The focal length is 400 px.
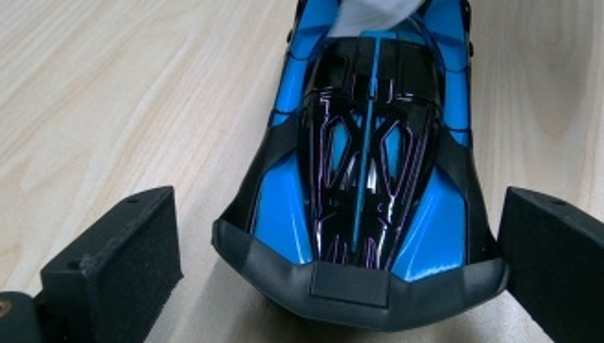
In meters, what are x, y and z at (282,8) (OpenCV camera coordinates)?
(-0.010, -0.080, 0.197)

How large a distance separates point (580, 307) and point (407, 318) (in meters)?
0.03

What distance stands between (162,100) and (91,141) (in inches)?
1.28

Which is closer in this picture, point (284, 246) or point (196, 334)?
point (284, 246)

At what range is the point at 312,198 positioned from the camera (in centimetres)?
9.1

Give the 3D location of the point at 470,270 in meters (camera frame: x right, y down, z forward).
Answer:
(0.033, 0.019, 0.078)

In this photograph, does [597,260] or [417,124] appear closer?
[597,260]

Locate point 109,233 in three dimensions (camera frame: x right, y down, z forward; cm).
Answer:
(-3.4, 1.1, 7.0)

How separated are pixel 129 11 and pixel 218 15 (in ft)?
0.16

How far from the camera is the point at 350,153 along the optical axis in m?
0.09

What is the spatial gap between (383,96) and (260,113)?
70 millimetres

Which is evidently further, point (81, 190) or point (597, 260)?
point (81, 190)

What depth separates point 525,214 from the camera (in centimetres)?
7.9

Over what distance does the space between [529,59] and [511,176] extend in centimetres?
6.1

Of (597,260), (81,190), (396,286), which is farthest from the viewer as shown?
(81,190)

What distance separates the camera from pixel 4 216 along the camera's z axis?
0.467 ft

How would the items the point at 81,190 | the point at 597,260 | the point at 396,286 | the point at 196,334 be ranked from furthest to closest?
the point at 81,190, the point at 196,334, the point at 396,286, the point at 597,260

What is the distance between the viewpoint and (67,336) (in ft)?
0.20

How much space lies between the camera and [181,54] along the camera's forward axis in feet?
0.60

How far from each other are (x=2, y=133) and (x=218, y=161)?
95mm

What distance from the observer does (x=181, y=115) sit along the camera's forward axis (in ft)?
0.53

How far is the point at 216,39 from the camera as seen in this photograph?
0.617 ft

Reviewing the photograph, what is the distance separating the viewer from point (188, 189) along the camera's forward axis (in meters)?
0.14
